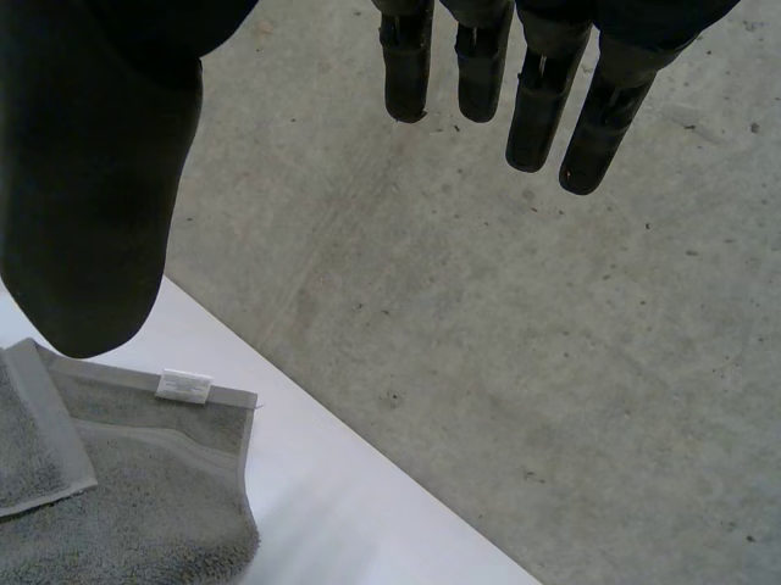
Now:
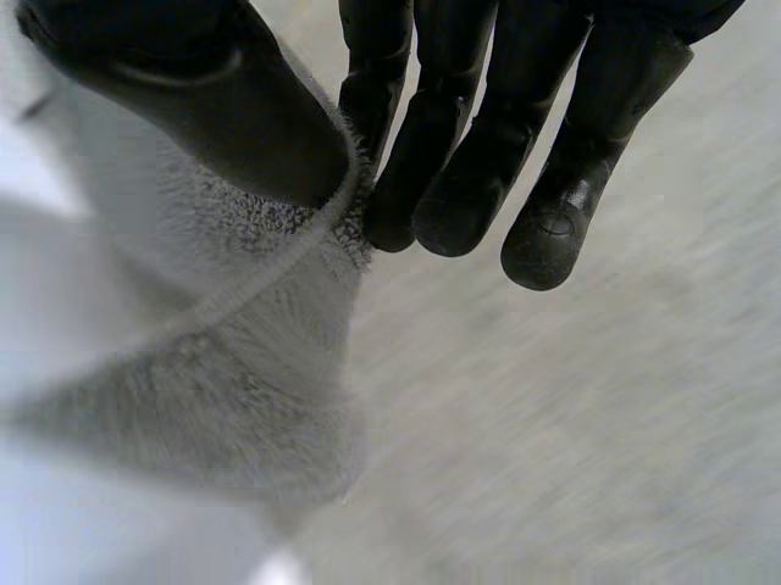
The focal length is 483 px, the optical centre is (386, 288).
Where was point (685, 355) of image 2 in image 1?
[712, 177]
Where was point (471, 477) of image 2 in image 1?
[548, 345]
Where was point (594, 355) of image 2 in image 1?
[629, 203]
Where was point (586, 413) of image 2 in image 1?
[636, 257]
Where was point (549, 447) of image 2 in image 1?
[611, 298]
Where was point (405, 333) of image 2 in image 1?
[451, 239]
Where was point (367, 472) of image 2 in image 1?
[453, 372]
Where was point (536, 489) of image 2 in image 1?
[609, 337]
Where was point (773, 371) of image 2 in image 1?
out of view
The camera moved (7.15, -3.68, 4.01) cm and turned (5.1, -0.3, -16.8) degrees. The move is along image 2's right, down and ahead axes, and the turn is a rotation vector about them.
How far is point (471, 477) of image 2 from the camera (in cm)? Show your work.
In image 1: (548, 345)
Lens distortion: small
Corrected for the turn = (548, 345) rotated by (-5.1, 0.3, 16.8) degrees = (524, 435)
Disparity in x = 524 - 471 = 53 px
Pixels from centre = 524 - 386 = 138 px
Depth = (focal length * move right - pixels from centre * move ahead) / disparity = (483 * 7.15 - 138 * 4.01) / 53 = (3453.45 - 553.38) / 53 = 2900.07 / 53 = 54.7 cm
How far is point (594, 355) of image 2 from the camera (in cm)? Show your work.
In image 1: (629, 203)
Lens distortion: small
Corrected for the turn = (629, 203) rotated by (-5.1, 0.3, 16.8) degrees = (639, 320)
Disparity in x = 639 - 594 = 45 px
Pixels from centre = 639 - 386 = 253 px
Depth = (focal length * move right - pixels from centre * move ahead) / disparity = (483 * 7.15 - 253 * 4.01) / 45 = (3453.45 - 1014.53) / 45 = 2438.92 / 45 = 54.2 cm
